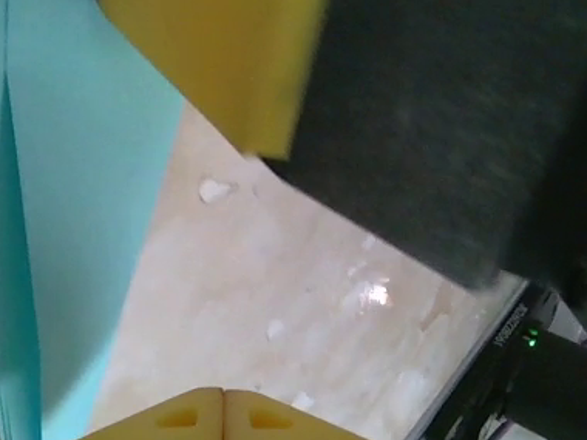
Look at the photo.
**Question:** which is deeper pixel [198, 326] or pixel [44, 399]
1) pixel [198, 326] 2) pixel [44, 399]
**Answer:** 1

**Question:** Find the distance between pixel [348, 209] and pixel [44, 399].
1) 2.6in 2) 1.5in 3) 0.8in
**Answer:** 1

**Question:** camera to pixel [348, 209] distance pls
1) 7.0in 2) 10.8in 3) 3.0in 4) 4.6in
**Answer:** 3

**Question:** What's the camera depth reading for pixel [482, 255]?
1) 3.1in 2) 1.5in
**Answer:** 1

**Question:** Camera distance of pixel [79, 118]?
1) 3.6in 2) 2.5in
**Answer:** 1

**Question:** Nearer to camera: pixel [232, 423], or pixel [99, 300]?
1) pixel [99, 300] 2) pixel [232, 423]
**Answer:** 2

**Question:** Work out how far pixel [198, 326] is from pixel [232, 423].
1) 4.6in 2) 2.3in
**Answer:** 2

